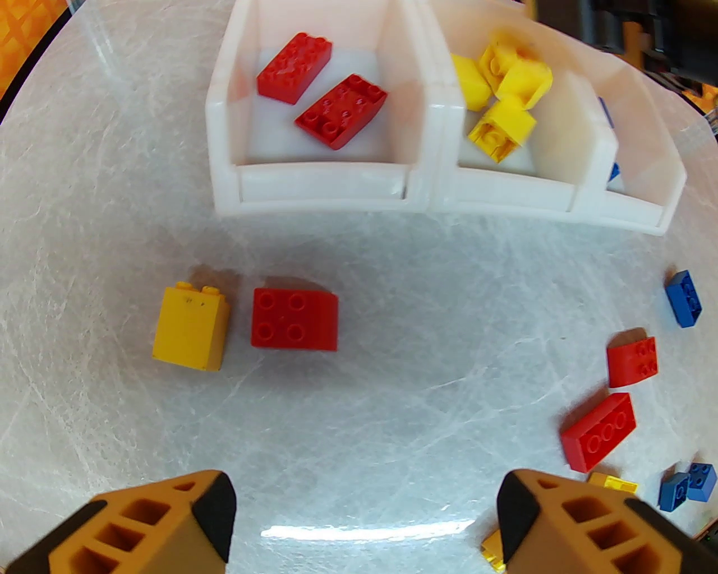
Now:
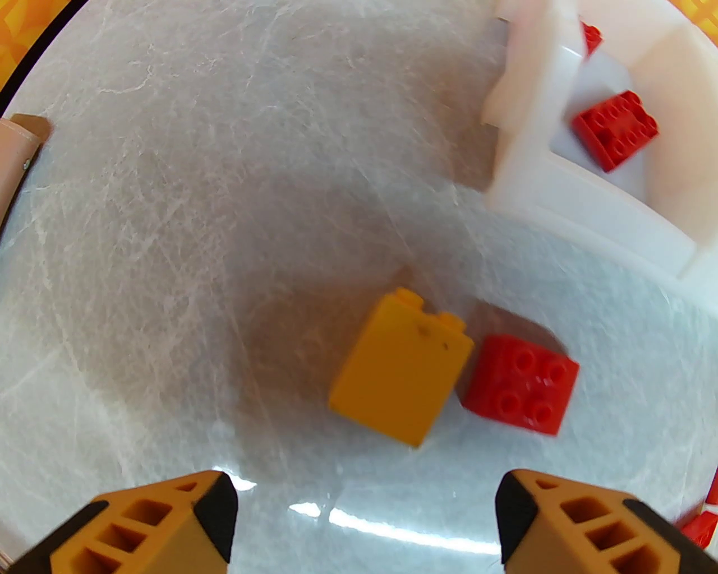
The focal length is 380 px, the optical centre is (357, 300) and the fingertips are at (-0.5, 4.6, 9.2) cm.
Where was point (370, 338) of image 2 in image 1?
[163, 313]
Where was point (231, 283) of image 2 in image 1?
[108, 314]
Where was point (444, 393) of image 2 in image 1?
[209, 332]
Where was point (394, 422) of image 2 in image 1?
[187, 357]
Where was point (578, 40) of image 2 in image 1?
[223, 92]
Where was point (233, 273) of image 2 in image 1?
[108, 308]
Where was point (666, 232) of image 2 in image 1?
[372, 172]
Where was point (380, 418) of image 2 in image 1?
[179, 356]
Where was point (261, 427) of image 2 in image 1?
[142, 396]
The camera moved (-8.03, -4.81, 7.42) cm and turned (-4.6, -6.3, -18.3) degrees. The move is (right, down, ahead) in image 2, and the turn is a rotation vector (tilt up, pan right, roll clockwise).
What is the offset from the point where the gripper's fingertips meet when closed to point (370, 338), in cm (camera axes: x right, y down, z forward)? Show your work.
In image 1: (163, 313)
Lens distortion: too large to triangulate
Depth by eye ≈ 11.2 cm
Right of the camera = (x - centre x) * depth / focal length = (370 - 357) * 11.2 / 380 = 0.4 cm
Down from the camera = (y - centre y) * depth / focal length = (338 - 300) * 11.2 / 380 = 1.1 cm
From the fingertips = (right, down, depth) - fingertips = (0.4, 1.1, 11.2) - (-0.5, 4.6, 9.2) = (0.9, -3.5, 2.0) cm
Is that point where the fingertips would close? no
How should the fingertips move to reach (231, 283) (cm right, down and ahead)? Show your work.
In image 1: (108, 314)
Lens distortion: too large to triangulate
Depth by eye ≈ 14.1 cm
Right of the camera ≈ -4.9 cm
Down from the camera ≈ -0.7 cm
From the fingertips = (right, down, depth) - fingertips = (-4.9, -0.7, 14.1) - (-0.5, 4.6, 9.2) = (-4.4, -5.3, 4.9) cm
Is that point where the fingertips would close? no
